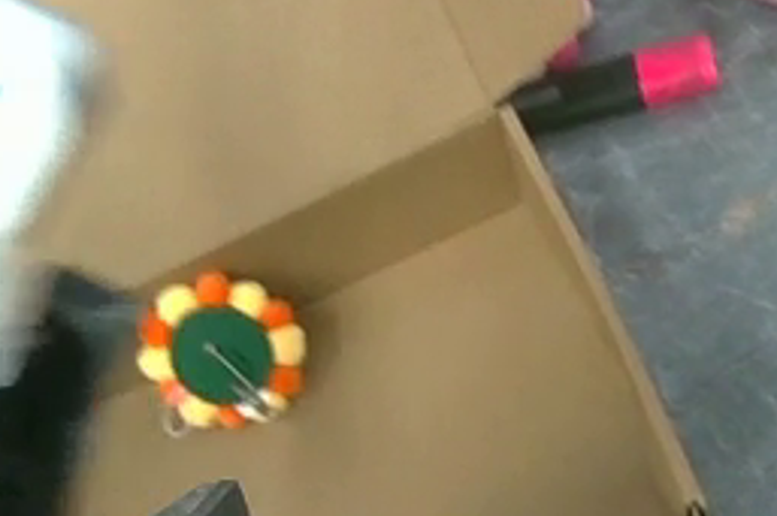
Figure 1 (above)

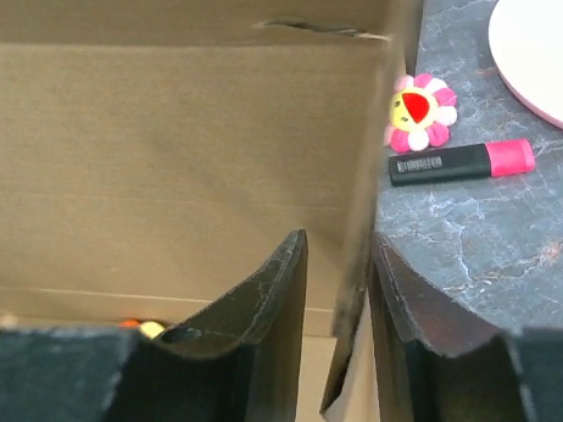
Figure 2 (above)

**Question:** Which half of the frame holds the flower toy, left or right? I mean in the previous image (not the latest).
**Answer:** Left.

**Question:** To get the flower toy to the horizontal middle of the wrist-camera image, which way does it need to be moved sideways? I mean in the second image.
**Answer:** Left.

